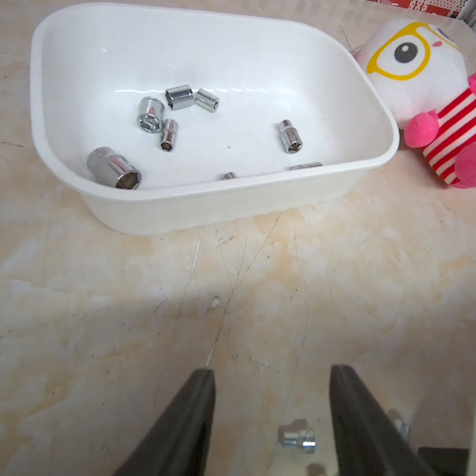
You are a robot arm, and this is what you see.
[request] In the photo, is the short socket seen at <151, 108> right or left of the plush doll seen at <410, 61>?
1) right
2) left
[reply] 2
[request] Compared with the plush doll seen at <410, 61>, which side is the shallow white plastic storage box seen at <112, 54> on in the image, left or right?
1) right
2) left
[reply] 2
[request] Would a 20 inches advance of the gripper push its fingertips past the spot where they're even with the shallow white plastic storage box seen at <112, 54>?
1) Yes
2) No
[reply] 1
